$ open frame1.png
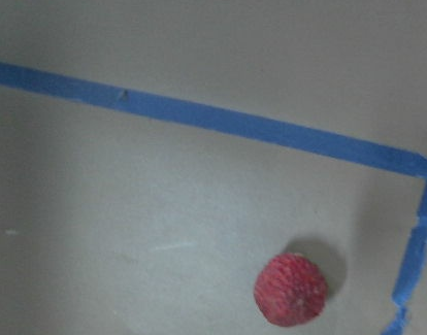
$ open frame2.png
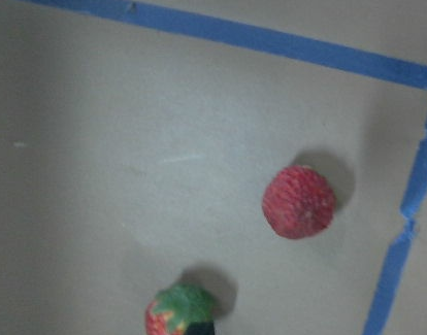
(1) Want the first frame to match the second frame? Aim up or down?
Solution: Down.
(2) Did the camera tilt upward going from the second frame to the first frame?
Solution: Yes.
